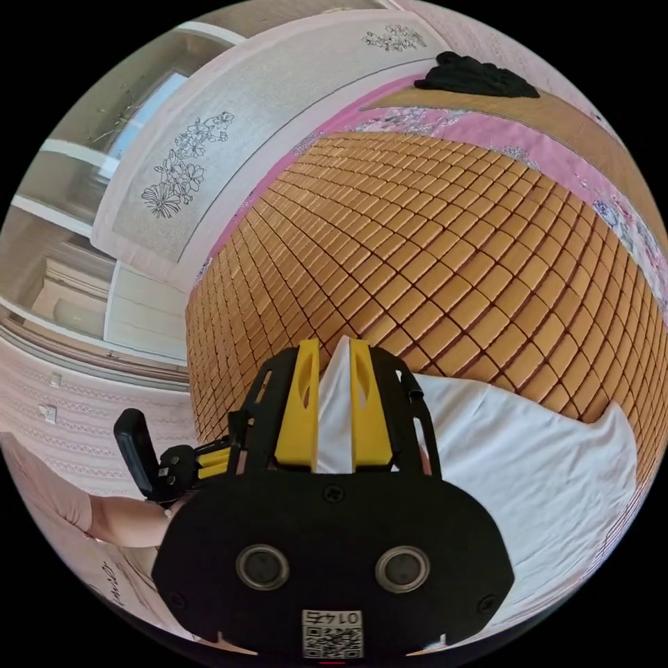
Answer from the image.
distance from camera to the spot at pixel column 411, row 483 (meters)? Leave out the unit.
0.045
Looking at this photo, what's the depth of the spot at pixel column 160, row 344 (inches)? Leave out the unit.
32.2
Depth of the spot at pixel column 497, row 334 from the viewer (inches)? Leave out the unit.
4.7
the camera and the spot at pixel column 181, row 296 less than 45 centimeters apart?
No
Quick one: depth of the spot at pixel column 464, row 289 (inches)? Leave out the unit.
5.5
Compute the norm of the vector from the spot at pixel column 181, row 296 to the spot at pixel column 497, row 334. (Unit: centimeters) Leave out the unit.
107.0
